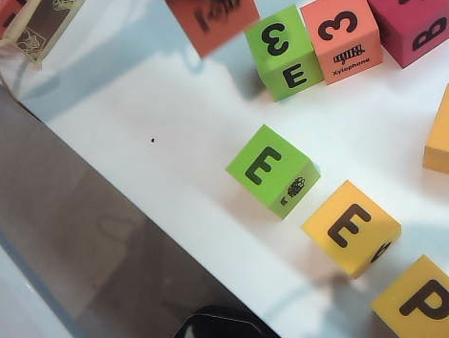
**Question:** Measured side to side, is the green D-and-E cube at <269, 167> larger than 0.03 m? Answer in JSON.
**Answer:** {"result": true}

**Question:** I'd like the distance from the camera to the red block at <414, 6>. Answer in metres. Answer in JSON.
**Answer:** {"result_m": 0.333}

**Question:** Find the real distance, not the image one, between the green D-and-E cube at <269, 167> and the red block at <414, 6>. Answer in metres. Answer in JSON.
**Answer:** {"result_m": 0.164}

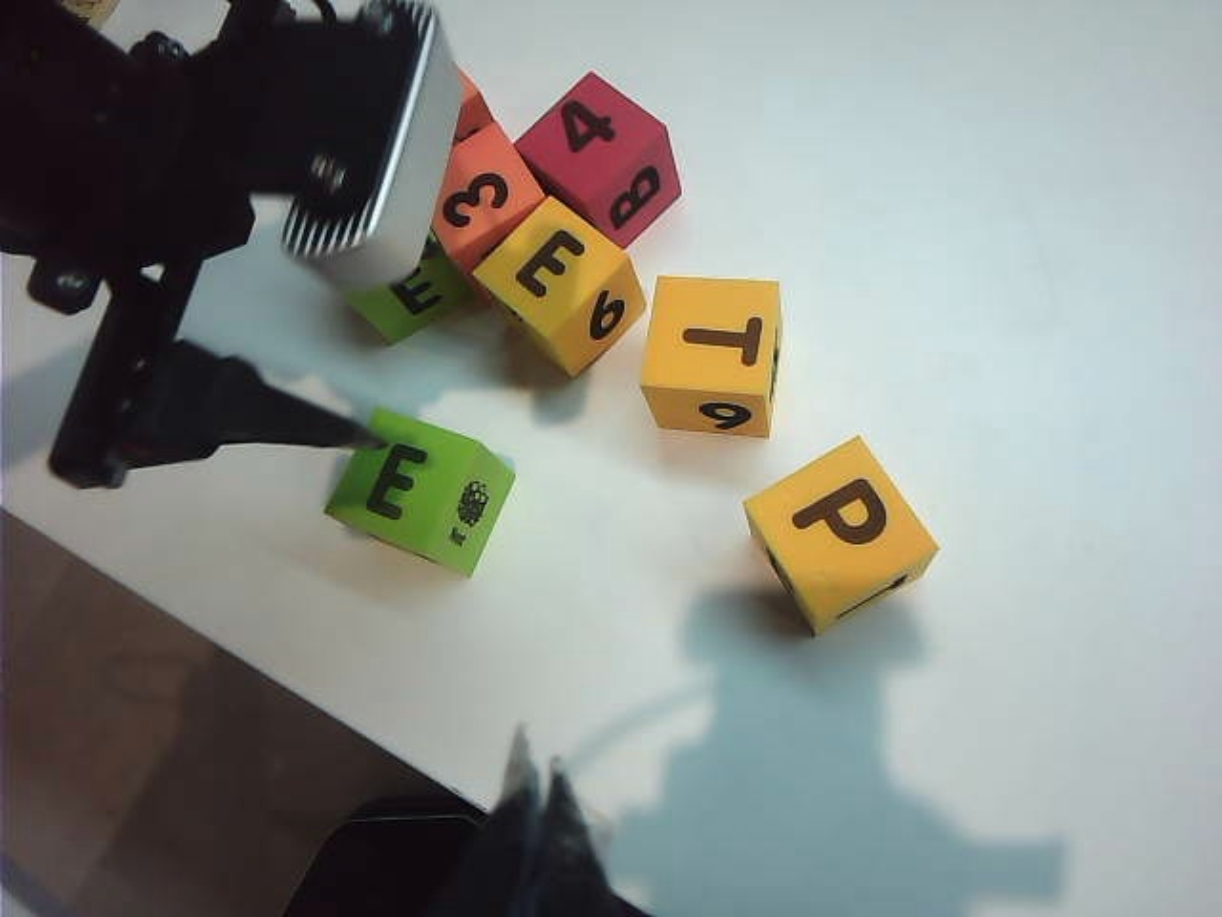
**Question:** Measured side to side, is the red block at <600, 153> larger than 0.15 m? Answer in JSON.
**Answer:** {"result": false}

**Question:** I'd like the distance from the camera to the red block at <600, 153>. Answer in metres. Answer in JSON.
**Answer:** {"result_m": 0.385}

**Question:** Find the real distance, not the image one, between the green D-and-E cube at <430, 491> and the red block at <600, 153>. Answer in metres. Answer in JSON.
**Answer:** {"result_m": 0.166}

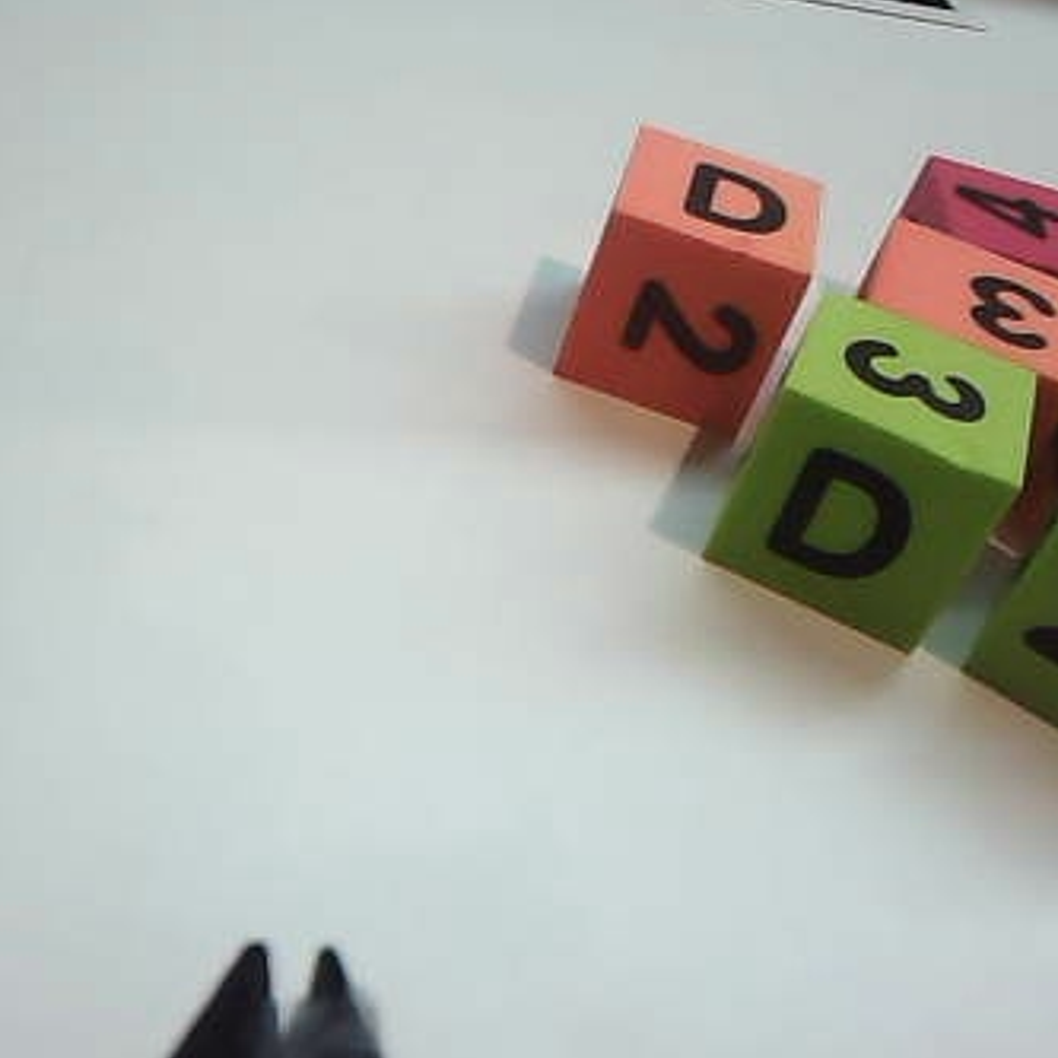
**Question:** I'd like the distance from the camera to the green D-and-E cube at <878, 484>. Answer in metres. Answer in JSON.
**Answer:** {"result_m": 0.300}

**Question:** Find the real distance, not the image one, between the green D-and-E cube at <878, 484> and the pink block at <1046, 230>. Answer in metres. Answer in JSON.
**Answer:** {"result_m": 0.130}

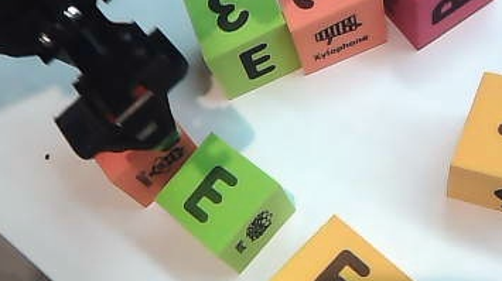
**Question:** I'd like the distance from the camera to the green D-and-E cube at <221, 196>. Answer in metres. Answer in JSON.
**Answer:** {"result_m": 0.341}

